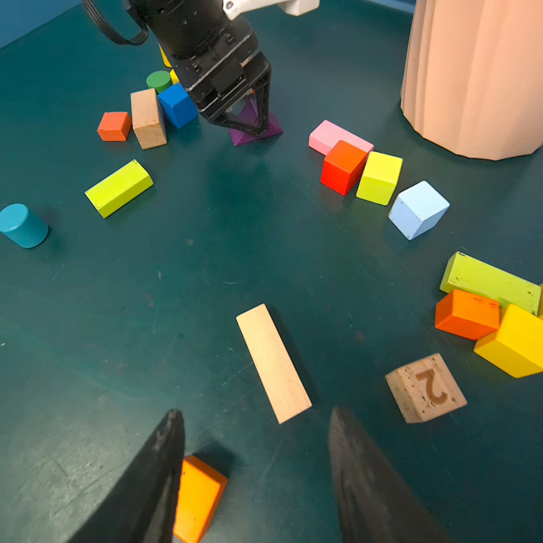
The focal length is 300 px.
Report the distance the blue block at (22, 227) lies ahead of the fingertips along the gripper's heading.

around 19.7 cm

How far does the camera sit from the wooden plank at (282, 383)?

around 21.3 cm

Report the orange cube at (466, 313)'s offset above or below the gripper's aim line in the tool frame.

down 4.1 cm

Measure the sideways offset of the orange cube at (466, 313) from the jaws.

right 14.9 cm

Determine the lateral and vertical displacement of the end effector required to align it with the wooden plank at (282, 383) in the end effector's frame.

right 2.1 cm, down 8.2 cm

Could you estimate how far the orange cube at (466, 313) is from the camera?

around 21.3 cm

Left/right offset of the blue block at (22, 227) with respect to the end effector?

left 21.3 cm

